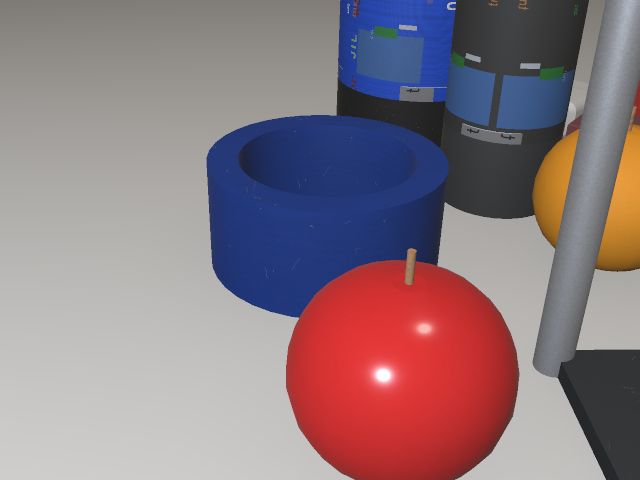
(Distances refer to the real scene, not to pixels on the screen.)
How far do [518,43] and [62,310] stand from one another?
226 millimetres

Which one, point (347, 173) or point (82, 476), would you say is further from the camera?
point (347, 173)

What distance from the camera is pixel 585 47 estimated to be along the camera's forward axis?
66.6cm

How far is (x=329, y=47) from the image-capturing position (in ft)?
2.125

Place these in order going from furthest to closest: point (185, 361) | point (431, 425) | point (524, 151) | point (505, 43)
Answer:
1. point (524, 151)
2. point (505, 43)
3. point (185, 361)
4. point (431, 425)

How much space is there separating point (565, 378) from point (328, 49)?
0.436 meters

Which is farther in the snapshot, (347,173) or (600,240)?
(347,173)

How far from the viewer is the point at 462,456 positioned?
7.96 inches

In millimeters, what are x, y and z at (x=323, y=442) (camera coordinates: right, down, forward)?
(1, 55, 208)

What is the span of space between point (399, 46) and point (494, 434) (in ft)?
0.810

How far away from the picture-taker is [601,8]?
802 millimetres

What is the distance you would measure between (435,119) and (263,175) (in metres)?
0.116

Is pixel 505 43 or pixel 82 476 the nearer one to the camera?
pixel 82 476

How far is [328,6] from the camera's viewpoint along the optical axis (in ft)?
2.562

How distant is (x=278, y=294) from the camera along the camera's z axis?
30.2 cm

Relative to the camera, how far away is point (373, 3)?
39.7 cm

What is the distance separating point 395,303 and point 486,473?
0.230ft

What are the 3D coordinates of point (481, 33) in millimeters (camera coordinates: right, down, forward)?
(73, -94, 345)

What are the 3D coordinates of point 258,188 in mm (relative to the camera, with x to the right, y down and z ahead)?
(-24, -20, 296)

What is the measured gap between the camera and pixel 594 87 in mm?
227

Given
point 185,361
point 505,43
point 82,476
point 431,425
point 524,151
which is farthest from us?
point 524,151

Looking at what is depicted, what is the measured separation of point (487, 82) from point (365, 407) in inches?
8.10

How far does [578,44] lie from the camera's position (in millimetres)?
353
